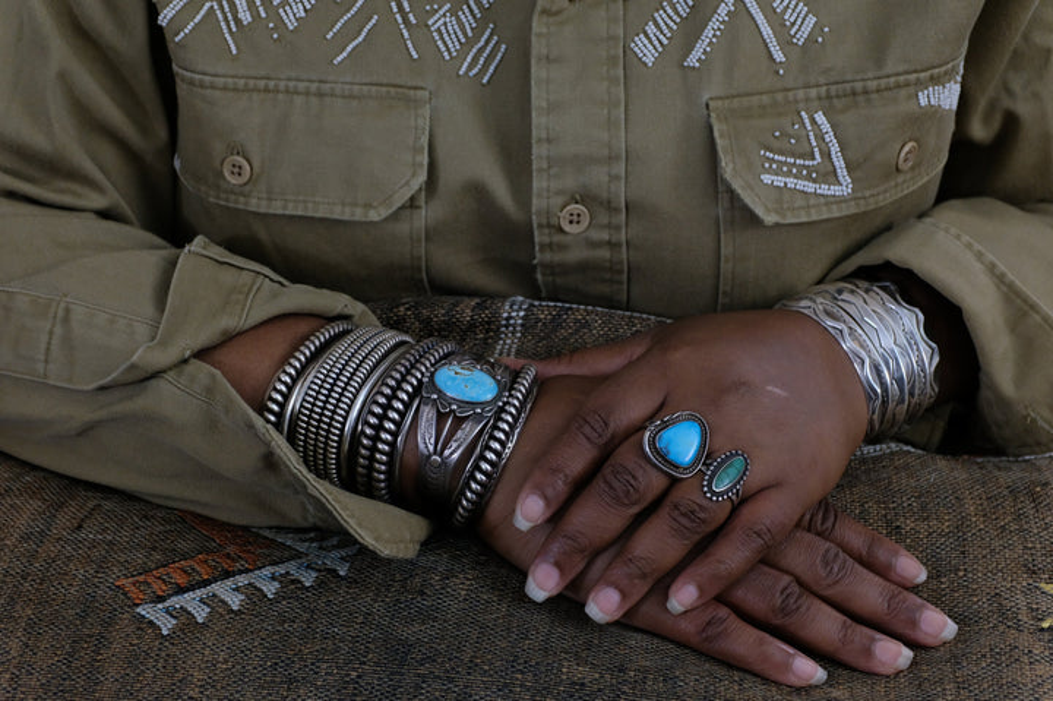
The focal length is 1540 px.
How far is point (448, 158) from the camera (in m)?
0.615
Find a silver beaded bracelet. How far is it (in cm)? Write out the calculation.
Position in the image: (495, 448)
Edge pixels: (457, 526), (534, 368)
Size in the image = √((534 - 457)² + (526 - 368)²) = 176 px
Actual size ≈ 6.2 cm
Distance from the camera = focal length × actual size / size in the image = 1540 × 6.2 / 176 = 54.2 cm
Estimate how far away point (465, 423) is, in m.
0.546
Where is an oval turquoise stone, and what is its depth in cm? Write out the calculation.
Position in the image: (465, 384)
Edge pixels: (433, 376), (496, 391)
Size in the image = √((496 - 433)² + (391 - 376)²) = 65 px
Actual size ≈ 2.3 cm
Distance from the camera = focal length × actual size / size in the image = 1540 × 2.3 / 65 = 54.5 cm
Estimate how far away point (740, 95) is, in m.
0.595
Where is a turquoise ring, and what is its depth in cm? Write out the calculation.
Position in the image: (677, 444)
Edge pixels: (658, 469), (699, 416)
Size in the image = √((699 - 658)² + (469 - 416)²) = 67 px
Actual size ≈ 2.3 cm
Distance from the camera = focal length × actual size / size in the image = 1540 × 2.3 / 67 = 52.9 cm
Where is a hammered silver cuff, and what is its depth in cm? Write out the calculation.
Position in the image: (878, 347)
Edge pixels: (834, 283), (922, 413)
Size in the image = √((922 - 834)² + (413 - 283)²) = 157 px
Actual size ≈ 6.0 cm
Distance from the camera = focal length × actual size / size in the image = 1540 × 6.0 / 157 = 58.9 cm
